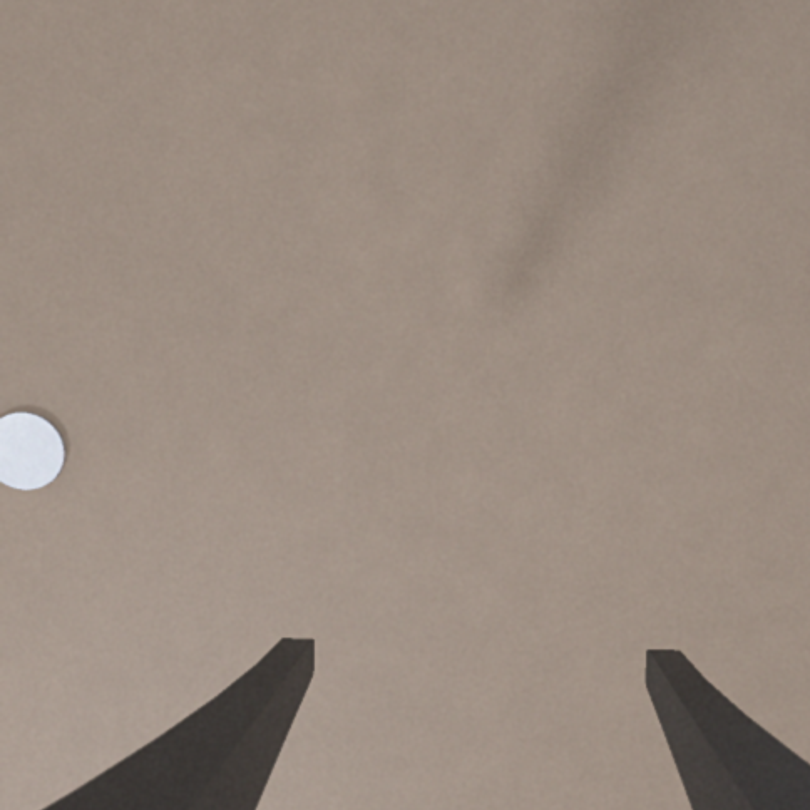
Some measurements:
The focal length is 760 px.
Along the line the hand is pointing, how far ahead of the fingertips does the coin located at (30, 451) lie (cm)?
6.1 centimeters
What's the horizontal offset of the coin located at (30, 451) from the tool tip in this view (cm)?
12.7 centimeters to the left
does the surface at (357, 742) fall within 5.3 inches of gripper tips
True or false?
True
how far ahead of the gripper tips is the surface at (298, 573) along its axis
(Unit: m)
0.068 meters
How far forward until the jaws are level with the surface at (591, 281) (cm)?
7.3 centimeters
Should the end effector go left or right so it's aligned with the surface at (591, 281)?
Right
